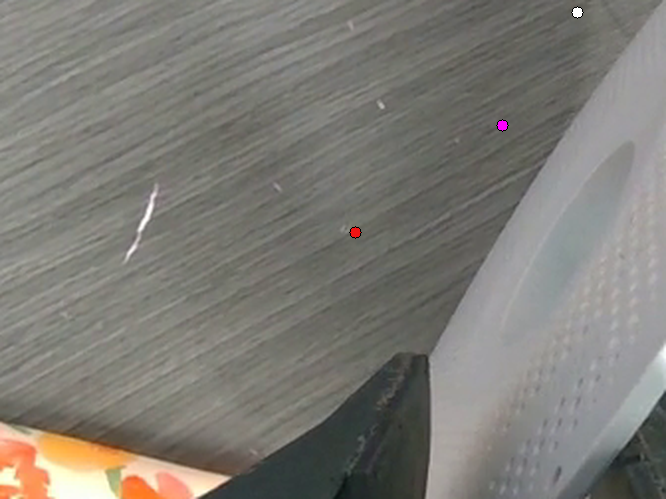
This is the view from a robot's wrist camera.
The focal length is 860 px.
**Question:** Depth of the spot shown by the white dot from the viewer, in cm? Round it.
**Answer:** 29 centimetres

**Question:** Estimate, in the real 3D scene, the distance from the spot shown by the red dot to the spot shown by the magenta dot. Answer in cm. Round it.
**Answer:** 6 centimetres

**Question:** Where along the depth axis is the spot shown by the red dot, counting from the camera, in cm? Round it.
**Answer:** 29 centimetres

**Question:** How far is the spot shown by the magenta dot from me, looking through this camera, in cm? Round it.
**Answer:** 29 centimetres

